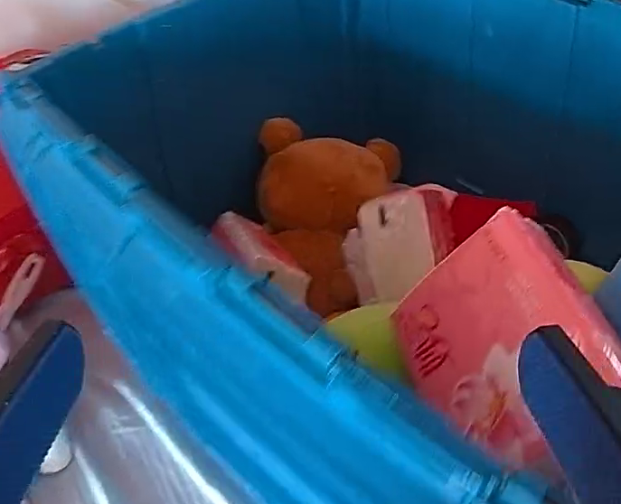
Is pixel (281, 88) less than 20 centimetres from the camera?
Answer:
Nope.
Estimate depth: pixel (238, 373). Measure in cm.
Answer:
Approximately 20.2 centimetres.
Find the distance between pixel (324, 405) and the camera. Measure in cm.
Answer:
Approximately 17.0 centimetres.
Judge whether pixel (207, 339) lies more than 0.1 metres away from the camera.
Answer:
Yep.
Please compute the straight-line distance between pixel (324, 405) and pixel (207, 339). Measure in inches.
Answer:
Approximately 2.3 inches.
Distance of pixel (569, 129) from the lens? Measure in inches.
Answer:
Approximately 17.8 inches.
